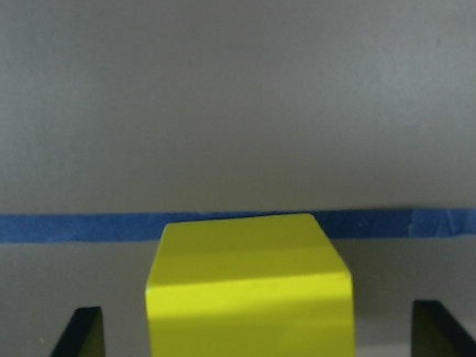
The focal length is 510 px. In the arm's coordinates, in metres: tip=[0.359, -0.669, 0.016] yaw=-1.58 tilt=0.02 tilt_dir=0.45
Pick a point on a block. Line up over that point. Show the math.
Block: pixel (249, 296)
Where the gripper would land: (253, 315)
Error right in the picture ≈ -0.003 m
Error up in the picture ≈ 0.024 m
Picture right, in the arm's axes = (cos(yaw), sin(yaw)) = (cos(-1.58), sin(-1.58)) = (-0.009, -1.000)
Picture up, in the arm's axes = (-sin(yaw), cos(yaw)) = (1.000, -0.009)
Move = error right * picture right + error up * picture up = -0.003 * (-0.009, -1.000) + 0.024 * (1.000, -0.009) = (0.024, 0.003) m
Target = tip + move = (0.359, -0.669) + (0.024, 0.003) = (0.383, -0.666) m
Length of the move = sqrt(0.024^2 + 0.003^2) = 0.024 m
Lined up already (within 0.02 m)? 0.024 >= 0.02, so no
